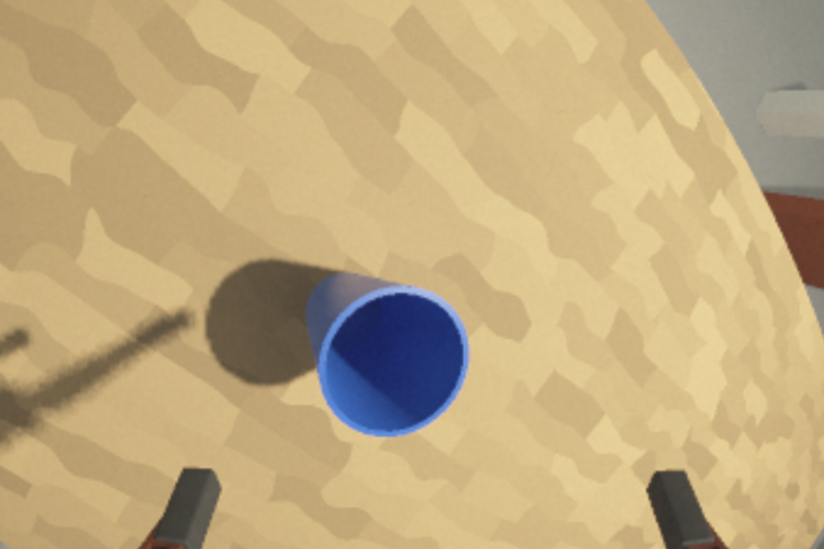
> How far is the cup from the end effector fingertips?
Looks like 0.186 meters.
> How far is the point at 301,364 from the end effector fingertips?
Looks like 0.212 meters.
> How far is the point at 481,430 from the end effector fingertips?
Looks like 0.266 meters.
